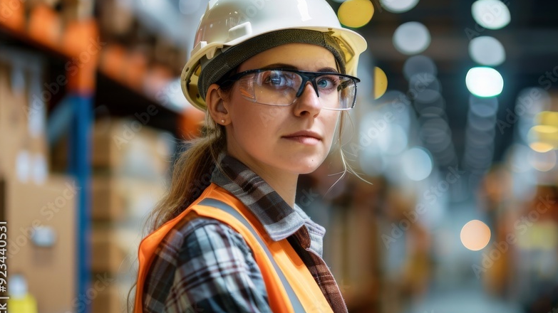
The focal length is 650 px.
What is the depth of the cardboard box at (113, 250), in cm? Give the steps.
Opposite edges: (91, 237), (141, 237)
Physical size ≈ 29.8 cm
Size in pixels = 141 - 91 = 50 px
Distance = focal length · physical size / size in pixels = 650 · 29.8 / 50 = 387.4 cm
